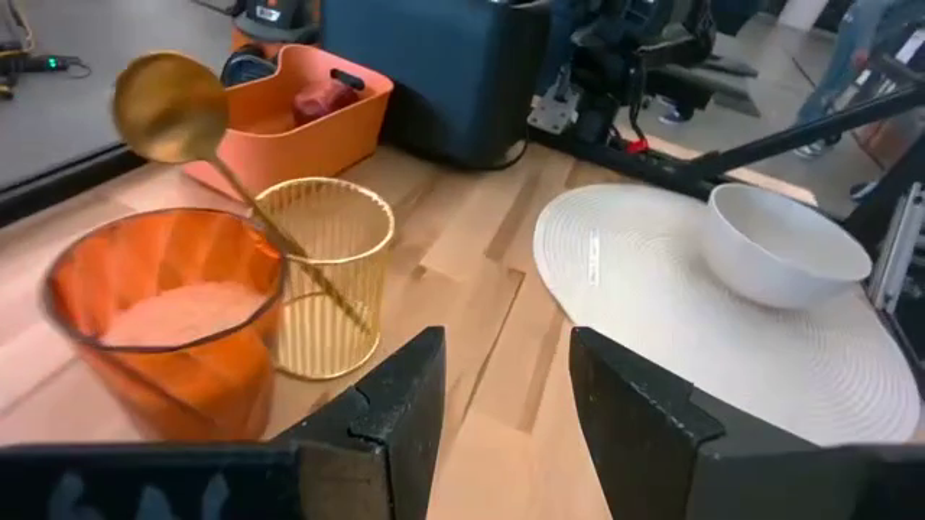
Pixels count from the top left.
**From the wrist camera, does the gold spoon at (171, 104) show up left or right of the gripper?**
left

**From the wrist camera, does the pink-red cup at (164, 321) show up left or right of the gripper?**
left

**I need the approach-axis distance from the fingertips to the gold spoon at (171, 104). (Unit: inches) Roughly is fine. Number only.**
5

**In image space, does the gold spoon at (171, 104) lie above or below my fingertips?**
above

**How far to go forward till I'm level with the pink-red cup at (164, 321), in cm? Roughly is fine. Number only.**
10

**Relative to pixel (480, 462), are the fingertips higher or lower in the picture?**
higher

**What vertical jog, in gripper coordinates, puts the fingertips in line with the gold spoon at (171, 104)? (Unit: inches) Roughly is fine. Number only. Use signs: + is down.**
-2

